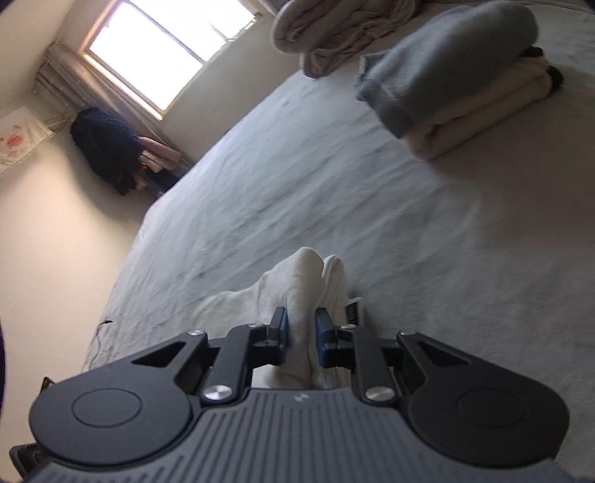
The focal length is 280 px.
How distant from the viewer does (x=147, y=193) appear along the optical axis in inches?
99.59

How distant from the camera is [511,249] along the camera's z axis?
0.474 ft

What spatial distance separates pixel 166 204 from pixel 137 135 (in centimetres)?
136.9

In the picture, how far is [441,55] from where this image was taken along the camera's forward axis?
0.165m

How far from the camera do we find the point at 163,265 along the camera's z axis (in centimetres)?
69.7

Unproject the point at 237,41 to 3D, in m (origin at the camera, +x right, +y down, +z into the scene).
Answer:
(-0.526, -1.726, 1.811)

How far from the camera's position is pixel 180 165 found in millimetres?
2444

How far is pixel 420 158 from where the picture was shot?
0.249 m

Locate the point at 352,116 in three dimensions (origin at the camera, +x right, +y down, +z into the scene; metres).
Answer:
(0.087, -0.216, 0.418)

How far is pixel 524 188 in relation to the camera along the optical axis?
0.508 ft

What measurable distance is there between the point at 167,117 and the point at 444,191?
2.712 meters

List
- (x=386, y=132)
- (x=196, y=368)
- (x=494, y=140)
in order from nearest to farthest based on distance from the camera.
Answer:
1. (x=196, y=368)
2. (x=494, y=140)
3. (x=386, y=132)

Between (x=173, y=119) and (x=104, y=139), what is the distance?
69.1 cm

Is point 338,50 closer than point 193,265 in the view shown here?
No

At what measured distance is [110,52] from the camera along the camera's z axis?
1700mm

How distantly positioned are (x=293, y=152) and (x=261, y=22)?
6.787 ft

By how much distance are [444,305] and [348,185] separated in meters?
0.193

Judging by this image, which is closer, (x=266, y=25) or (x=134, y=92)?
(x=266, y=25)

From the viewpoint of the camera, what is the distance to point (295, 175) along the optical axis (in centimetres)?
43.1

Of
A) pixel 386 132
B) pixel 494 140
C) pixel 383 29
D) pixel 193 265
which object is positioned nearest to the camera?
pixel 494 140

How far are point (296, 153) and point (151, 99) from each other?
8.349 ft

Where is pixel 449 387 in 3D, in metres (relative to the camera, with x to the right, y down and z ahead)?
(0.035, 0.034, 0.053)

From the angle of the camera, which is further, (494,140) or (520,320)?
(494,140)
